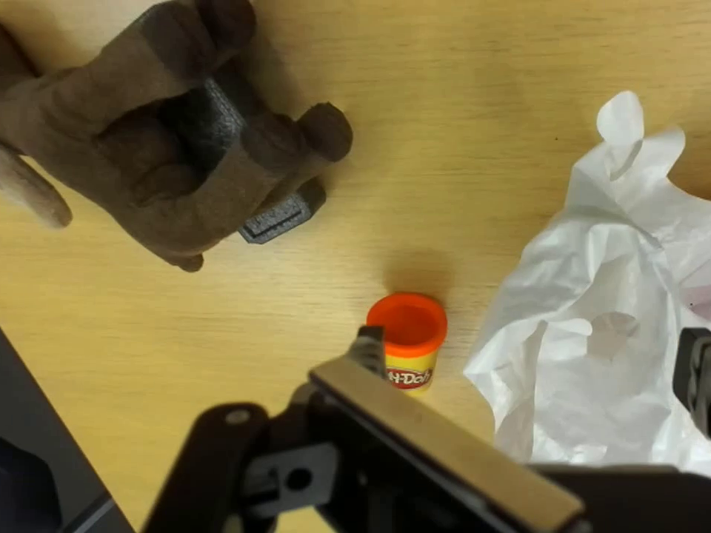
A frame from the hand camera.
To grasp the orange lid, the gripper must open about 5.0 centimetres.
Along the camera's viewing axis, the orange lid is 35.3 centimetres out.
